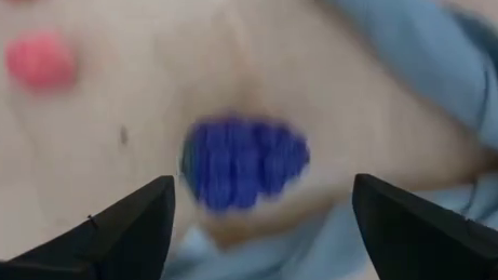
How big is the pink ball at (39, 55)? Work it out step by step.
Real size ~ 2.6 cm
Edge pixels: (37, 33), (43, 90)
Size in the image = sqrt((43 - 37)**2 + (90 - 33)**2) = 57 px
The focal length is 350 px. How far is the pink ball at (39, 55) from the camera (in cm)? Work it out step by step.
Depth = focal length * real size / size in the image = 350 * 2.6 / 57 = 16.0 cm
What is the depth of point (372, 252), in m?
0.09
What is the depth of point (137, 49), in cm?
17.9
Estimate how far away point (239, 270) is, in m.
0.18
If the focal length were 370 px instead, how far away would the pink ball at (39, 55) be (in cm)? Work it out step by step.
Depth = focal length * real size / size in the image = 370 * 2.6 / 57 = 16.9 cm
